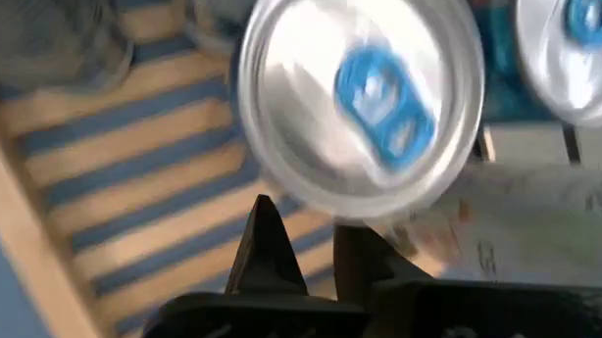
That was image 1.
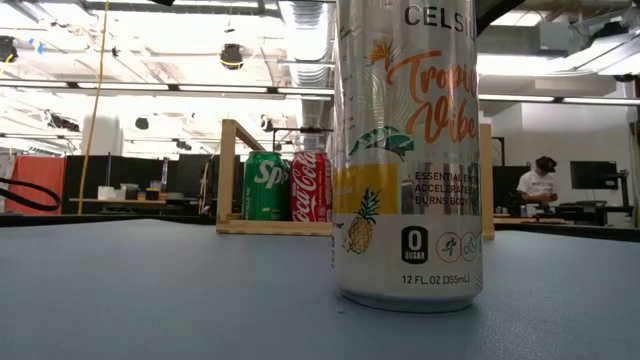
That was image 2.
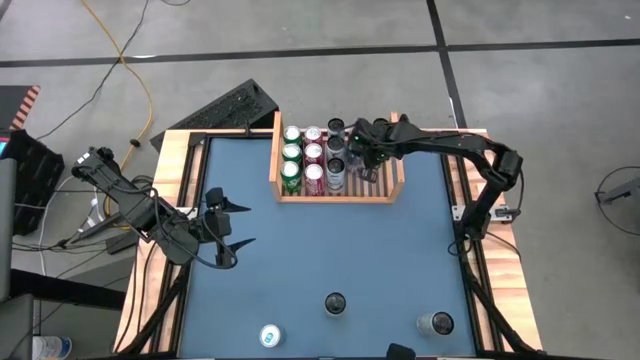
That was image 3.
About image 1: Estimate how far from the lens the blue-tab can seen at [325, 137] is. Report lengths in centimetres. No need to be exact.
6 centimetres
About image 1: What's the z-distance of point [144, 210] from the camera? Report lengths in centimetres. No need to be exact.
17 centimetres
